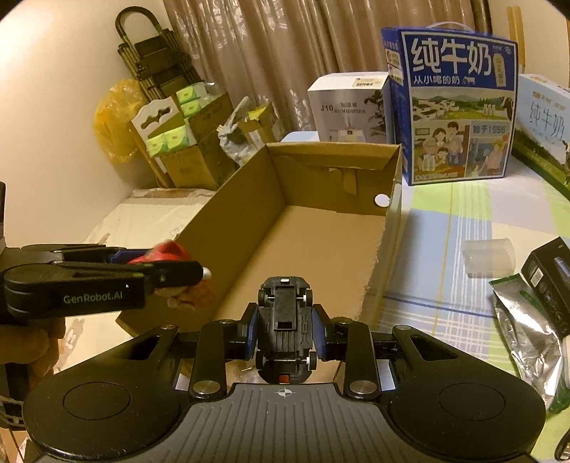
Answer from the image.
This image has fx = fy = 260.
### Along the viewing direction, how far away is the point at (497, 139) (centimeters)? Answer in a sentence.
In this image, the depth of the point at (497, 139) is roughly 33.3 cm.

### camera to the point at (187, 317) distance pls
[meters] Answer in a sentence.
Seen from the camera, the point at (187, 317) lies at a depth of 0.313 m.

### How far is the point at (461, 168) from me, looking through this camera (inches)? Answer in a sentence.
The depth of the point at (461, 168) is 15.5 in.

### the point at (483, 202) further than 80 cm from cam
no

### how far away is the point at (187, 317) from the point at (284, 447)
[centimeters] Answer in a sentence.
The estimated distance from the point at (187, 317) to the point at (284, 447) is 30.5 cm.

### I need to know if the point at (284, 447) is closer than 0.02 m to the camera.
no

